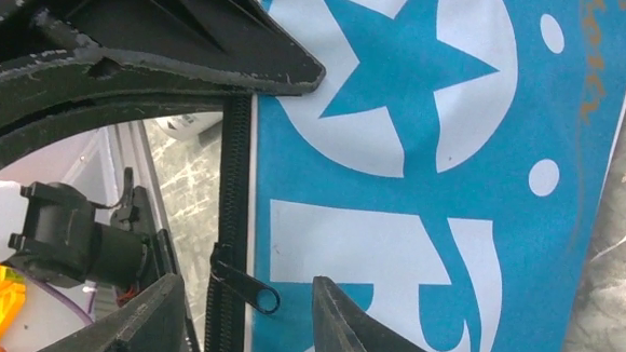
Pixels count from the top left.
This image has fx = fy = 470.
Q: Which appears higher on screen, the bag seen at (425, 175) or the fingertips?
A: the bag seen at (425, 175)
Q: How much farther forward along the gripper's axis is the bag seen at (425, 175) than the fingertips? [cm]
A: 5.1 centimeters
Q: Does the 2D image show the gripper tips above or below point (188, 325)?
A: above
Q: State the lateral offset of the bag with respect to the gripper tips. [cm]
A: right: 6.8 centimeters
